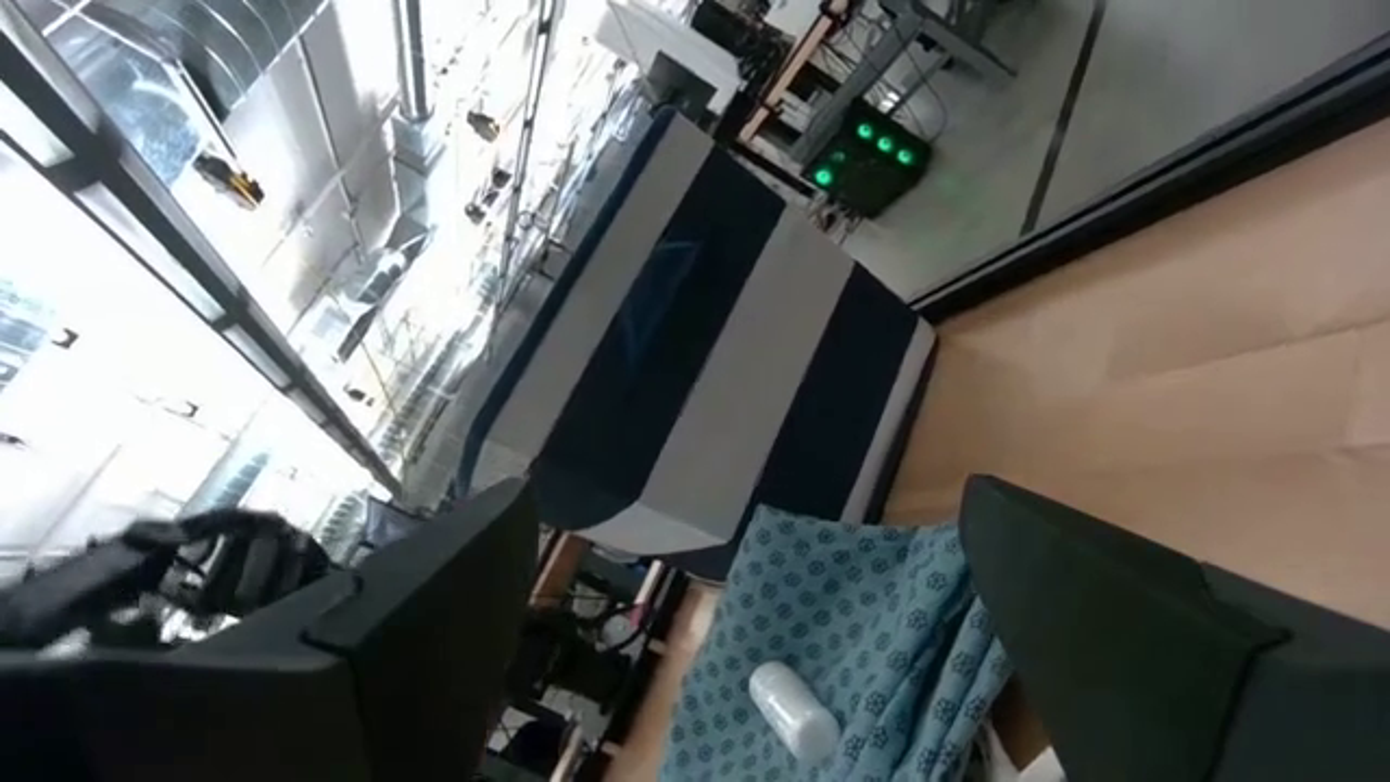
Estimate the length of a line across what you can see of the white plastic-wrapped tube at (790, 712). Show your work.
Real size ≈ 2.5 cm
Opposite edges: (773, 727), (813, 694)
Size in the image = √((813 − 773)² + (727 − 694)²) = 52 px
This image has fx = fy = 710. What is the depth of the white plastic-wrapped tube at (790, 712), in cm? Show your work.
Depth = focal length × real size ÷ size in the image = 710 × 2.5 ÷ 52 = 34.1 cm
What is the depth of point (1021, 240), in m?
0.454
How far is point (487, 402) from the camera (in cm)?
40.7
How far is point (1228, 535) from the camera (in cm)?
25.1
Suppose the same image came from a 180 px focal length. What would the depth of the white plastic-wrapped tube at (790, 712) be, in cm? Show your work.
Depth = focal length × real size ÷ size in the image = 180 × 2.5 ÷ 52 = 8.7 cm
